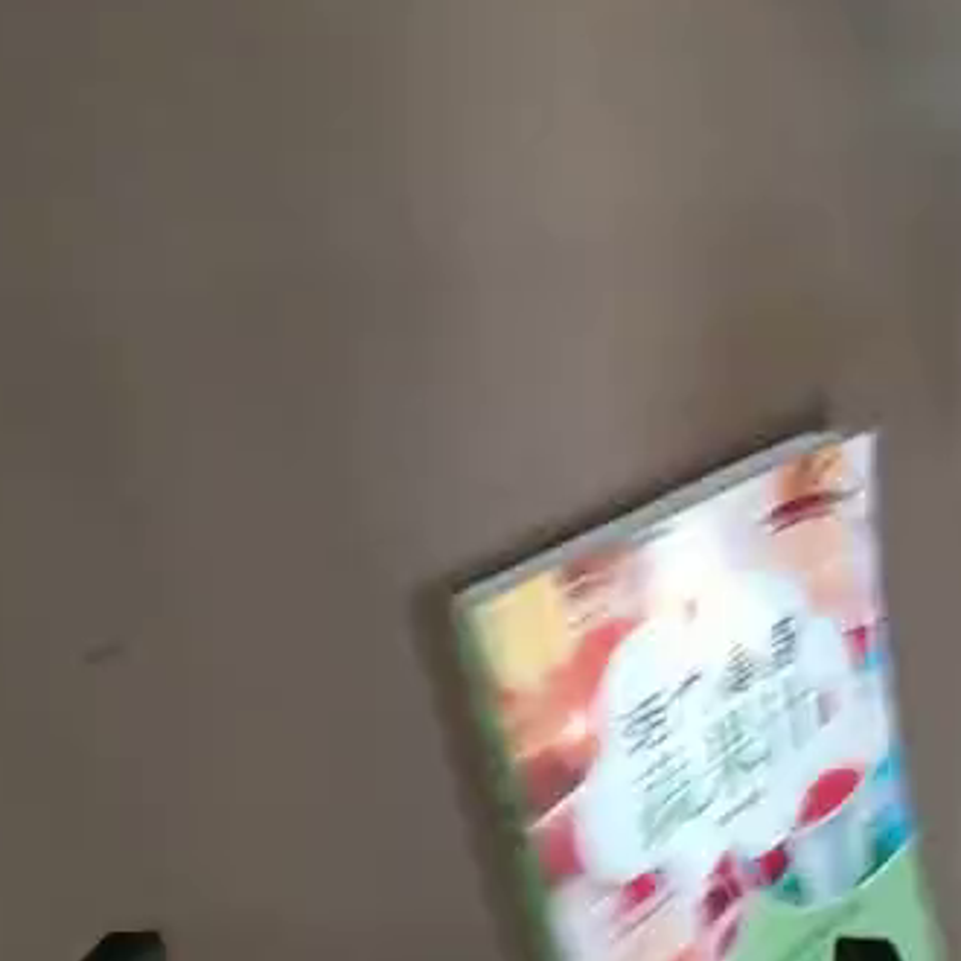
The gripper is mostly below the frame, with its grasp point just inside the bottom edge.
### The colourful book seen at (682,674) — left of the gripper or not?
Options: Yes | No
No

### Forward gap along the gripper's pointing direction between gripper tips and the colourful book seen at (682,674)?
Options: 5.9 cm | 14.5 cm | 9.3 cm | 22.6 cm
22.6 cm

